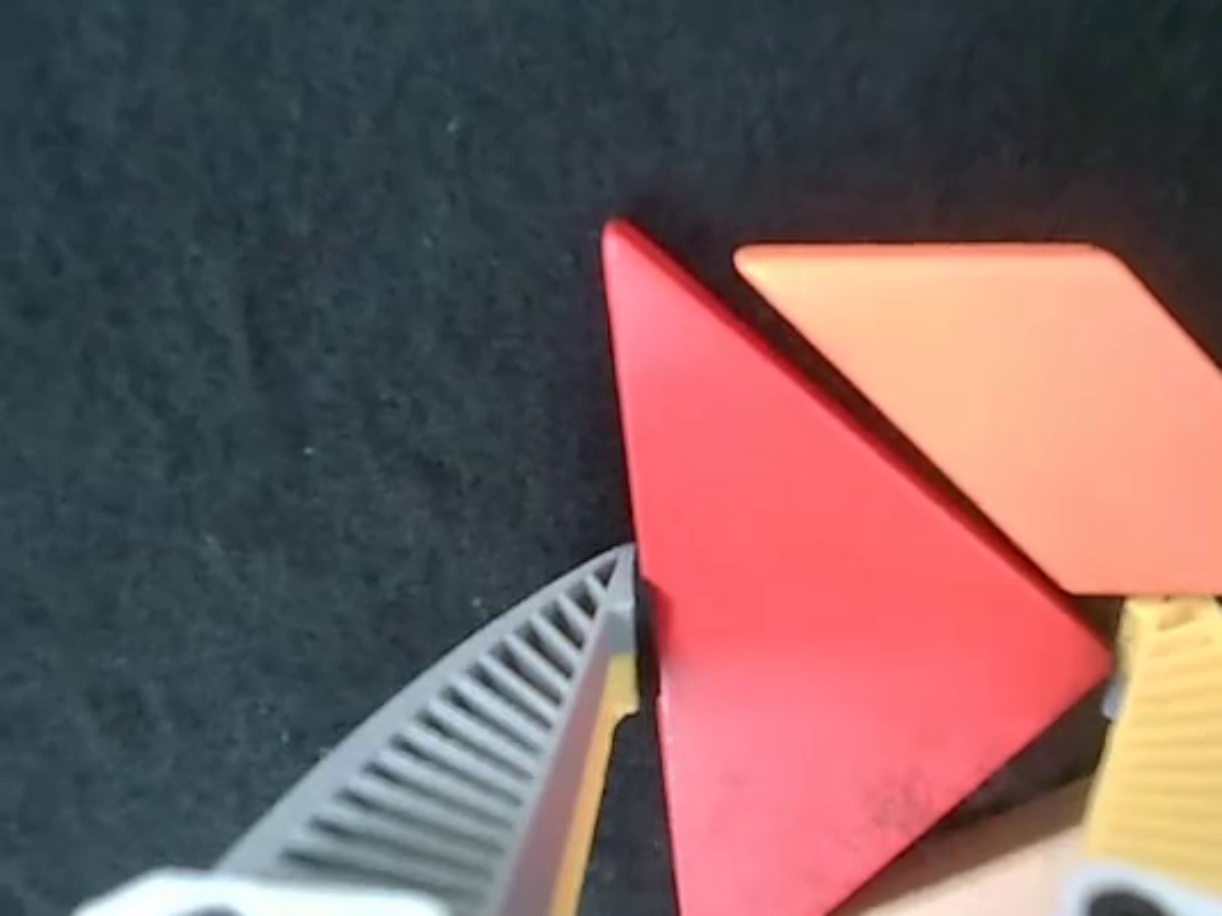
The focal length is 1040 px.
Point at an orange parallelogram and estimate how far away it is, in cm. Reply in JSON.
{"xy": [1074, 410], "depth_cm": 9.9}
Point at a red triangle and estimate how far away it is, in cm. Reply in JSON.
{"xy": [800, 661], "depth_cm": 10.5}
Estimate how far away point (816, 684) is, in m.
0.106
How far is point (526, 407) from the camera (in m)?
0.103
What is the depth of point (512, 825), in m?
0.084
